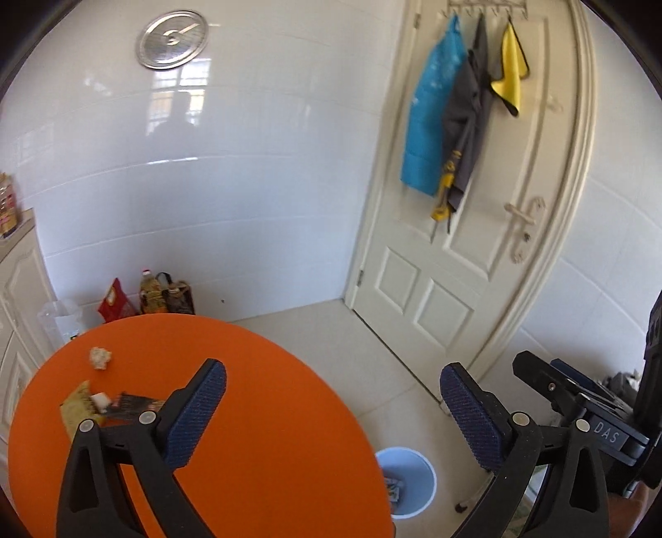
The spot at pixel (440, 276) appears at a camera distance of 125.1 centimeters.
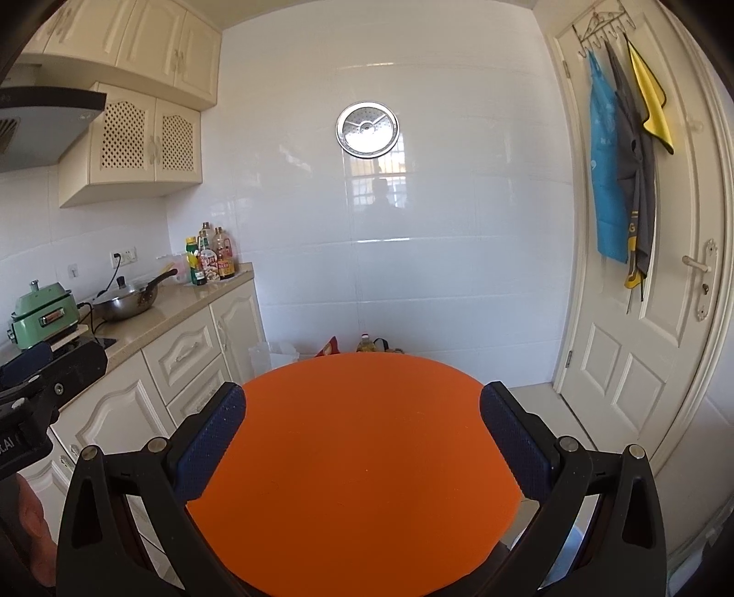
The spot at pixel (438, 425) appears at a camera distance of 44.1 centimeters.
